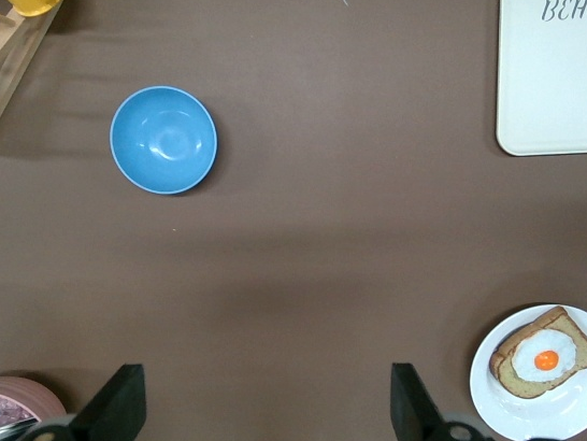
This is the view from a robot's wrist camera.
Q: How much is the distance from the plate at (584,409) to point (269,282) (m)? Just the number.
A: 0.516
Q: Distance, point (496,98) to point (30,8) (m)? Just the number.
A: 0.598
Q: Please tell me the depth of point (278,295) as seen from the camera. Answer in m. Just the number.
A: 0.615
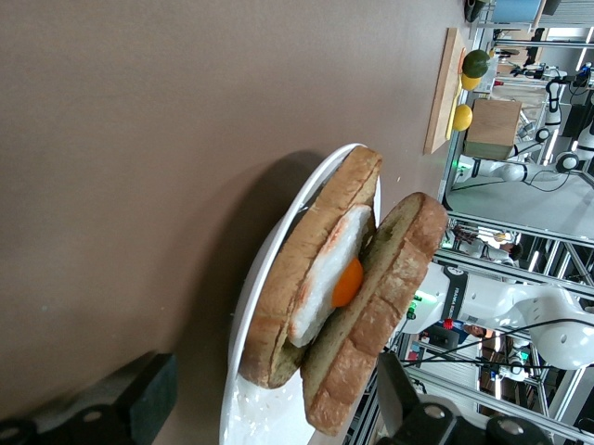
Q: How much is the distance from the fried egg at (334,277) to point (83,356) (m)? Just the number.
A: 0.123
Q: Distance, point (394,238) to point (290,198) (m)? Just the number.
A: 0.067
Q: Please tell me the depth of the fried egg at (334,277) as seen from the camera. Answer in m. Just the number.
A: 0.198
